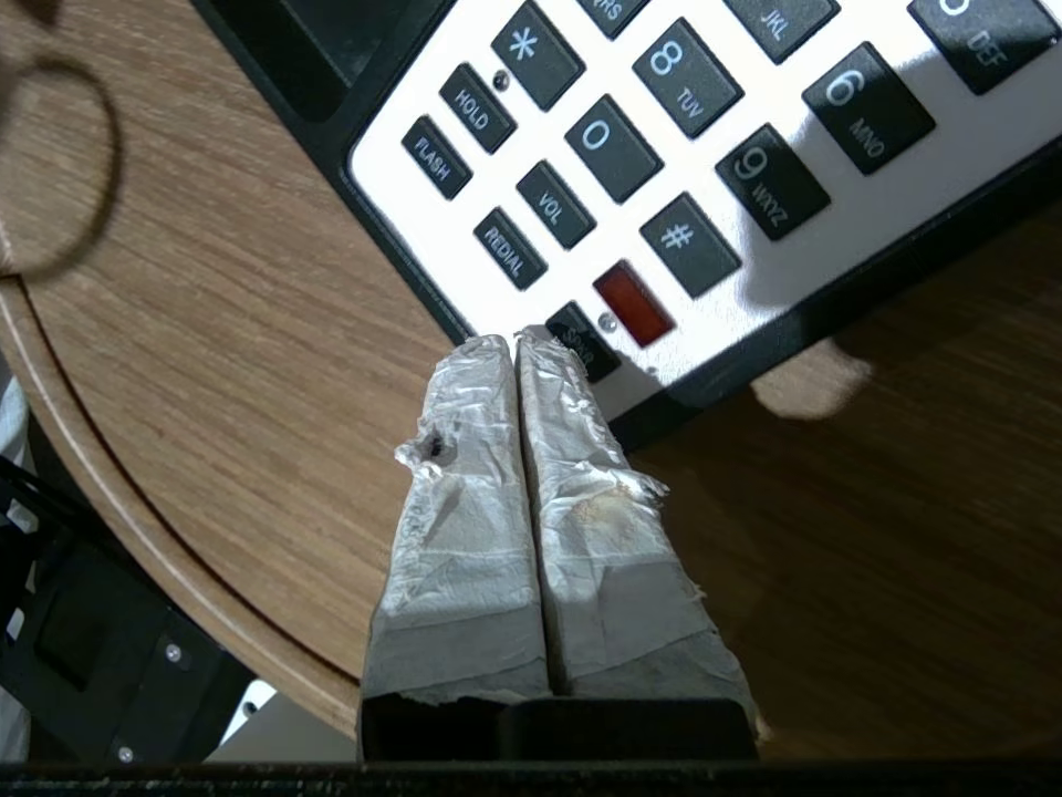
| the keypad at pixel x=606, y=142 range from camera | 11.6 centimetres |
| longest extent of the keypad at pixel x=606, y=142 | 1.5 centimetres |
